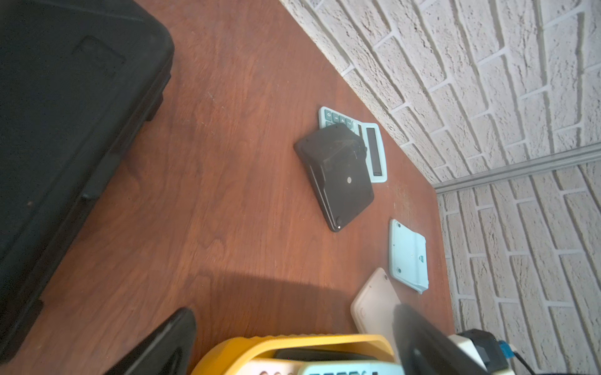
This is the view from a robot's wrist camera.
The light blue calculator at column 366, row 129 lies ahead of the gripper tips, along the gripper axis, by 365 mm.
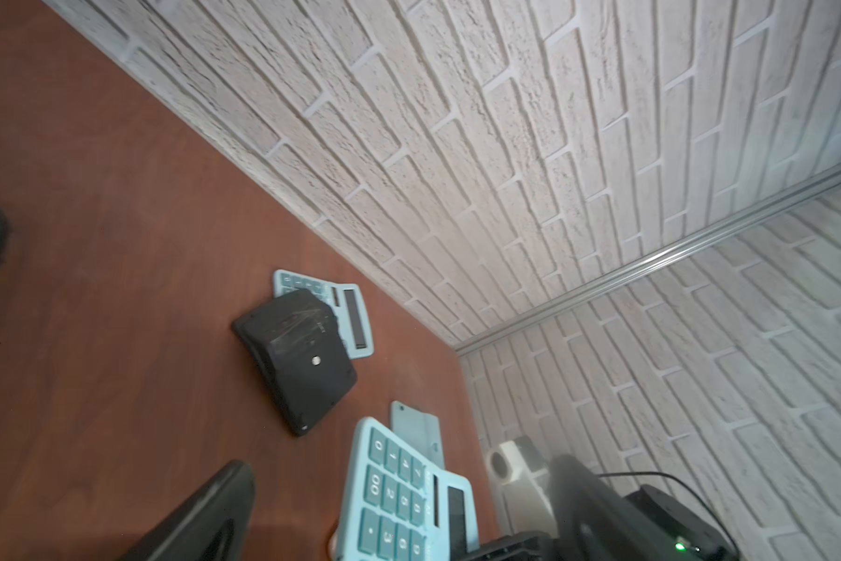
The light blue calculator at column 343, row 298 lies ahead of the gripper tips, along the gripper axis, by 377 mm.
